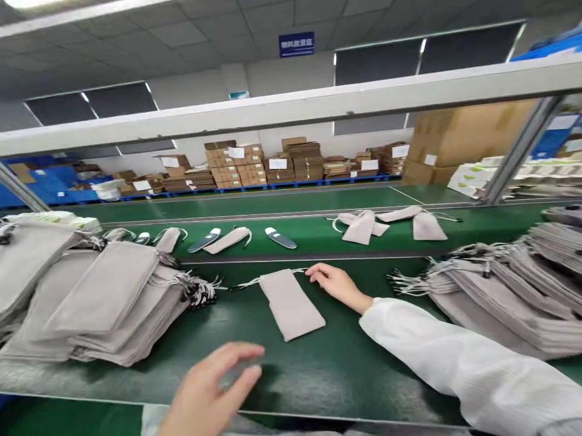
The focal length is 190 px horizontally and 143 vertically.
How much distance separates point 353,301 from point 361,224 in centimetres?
37.2

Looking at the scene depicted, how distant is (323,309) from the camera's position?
0.392m

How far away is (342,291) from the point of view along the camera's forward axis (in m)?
0.391

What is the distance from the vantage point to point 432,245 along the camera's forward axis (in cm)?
62.1

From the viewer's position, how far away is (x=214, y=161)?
3.322m

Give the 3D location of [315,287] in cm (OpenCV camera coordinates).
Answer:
(5.6, 21.7, 45.4)

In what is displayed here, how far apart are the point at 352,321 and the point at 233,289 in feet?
0.907

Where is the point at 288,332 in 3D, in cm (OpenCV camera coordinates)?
(-0.5, 28.0, 34.9)

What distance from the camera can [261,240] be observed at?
0.669 metres

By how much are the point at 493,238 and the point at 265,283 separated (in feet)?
2.446

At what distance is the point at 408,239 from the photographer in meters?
0.652

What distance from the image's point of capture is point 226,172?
344.5 centimetres

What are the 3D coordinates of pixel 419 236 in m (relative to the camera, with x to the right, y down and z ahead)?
(0.409, 0.078, 0.644)

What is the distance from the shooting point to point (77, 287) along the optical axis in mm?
293

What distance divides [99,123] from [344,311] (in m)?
0.672

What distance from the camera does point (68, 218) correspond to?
81.8 centimetres

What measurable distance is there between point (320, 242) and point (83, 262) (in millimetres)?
571

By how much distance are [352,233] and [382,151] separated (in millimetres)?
4409
